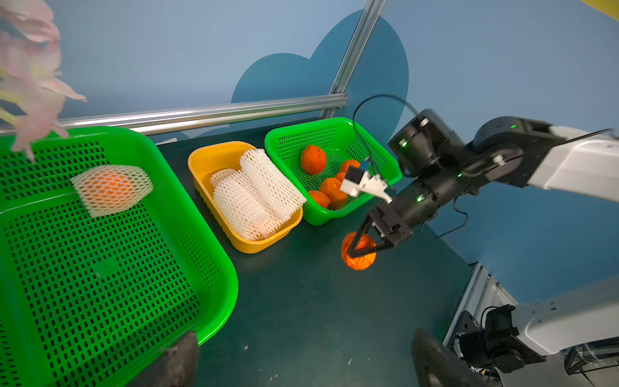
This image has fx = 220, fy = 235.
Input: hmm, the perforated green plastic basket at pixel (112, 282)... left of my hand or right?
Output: Confirmed: left.
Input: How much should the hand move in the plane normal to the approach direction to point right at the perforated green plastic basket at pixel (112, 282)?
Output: Move 289 mm to the left and 154 mm down.
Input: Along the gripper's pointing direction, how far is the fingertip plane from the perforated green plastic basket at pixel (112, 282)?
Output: About 177 mm, forward only.
